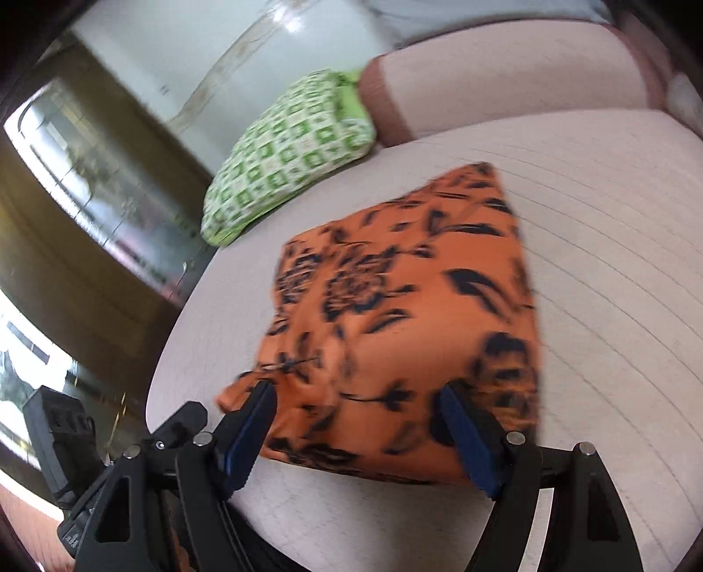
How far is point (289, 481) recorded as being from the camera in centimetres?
17.1

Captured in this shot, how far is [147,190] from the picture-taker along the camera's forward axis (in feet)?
2.721

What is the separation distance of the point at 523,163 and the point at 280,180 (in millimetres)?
478

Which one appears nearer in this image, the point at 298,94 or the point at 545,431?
the point at 545,431

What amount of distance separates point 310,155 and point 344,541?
600mm

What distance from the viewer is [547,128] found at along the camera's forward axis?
0.268 m

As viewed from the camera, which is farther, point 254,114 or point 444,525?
point 254,114

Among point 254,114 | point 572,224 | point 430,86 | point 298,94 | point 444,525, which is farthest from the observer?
point 254,114

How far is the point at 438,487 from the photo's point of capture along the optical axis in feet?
0.405

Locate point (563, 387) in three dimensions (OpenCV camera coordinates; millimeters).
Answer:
(122, 45, 118)

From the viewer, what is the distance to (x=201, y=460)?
0.206ft

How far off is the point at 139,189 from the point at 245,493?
1.225 meters

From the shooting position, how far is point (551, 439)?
0.106 meters

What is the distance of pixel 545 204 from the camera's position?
20.2cm

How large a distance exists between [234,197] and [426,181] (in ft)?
1.488

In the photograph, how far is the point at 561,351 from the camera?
5.09 inches

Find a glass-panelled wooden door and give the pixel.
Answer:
(88, 211)

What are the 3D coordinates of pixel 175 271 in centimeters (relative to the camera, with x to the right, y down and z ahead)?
(-77.9, -16.7, 99.3)
